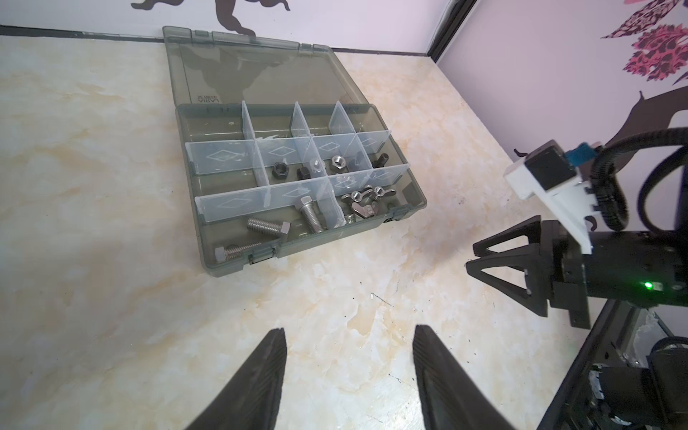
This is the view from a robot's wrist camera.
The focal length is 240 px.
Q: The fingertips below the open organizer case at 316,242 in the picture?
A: yes
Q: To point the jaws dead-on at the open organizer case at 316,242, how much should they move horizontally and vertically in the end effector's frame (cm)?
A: 3.4 centimetres left, 7.8 centimetres down
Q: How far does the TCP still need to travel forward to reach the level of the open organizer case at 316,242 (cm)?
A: ~17.8 centimetres
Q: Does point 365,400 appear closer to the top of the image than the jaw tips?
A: no
